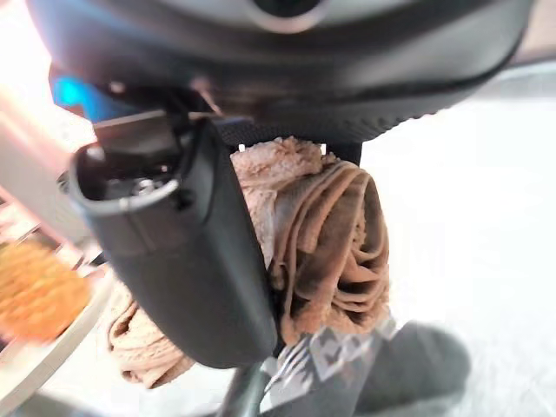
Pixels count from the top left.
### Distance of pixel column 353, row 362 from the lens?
11.9 cm

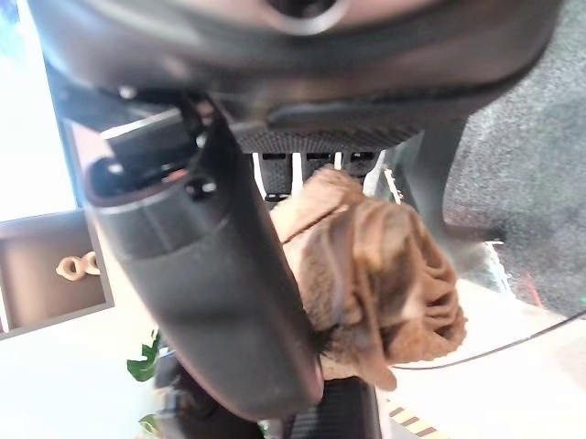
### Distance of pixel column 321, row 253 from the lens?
10.2 cm

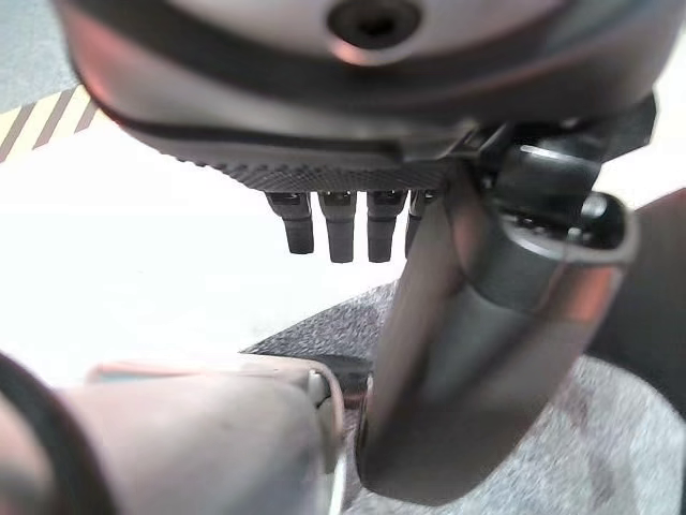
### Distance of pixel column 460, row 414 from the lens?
7.9 cm

